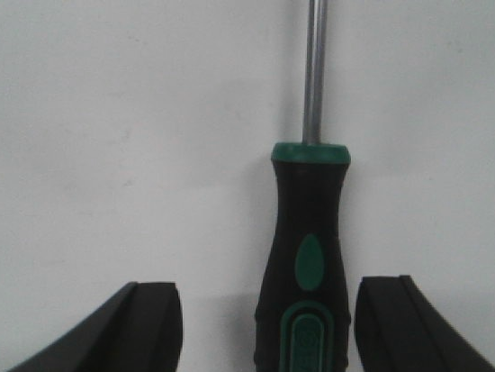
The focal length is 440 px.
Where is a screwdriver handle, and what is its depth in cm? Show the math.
Pixel: (302, 315)
Opposite edges: (261, 287), (345, 289)
Size in pixels = sqrt((345 - 261)**2 + (289 - 287)**2) = 84 px
Real size ~ 2.8 cm
Distance = focal length * real size / size in pixels = 440 * 2.8 / 84 = 14.7 cm
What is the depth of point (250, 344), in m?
0.168
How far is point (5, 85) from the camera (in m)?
0.156
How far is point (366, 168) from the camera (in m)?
0.163
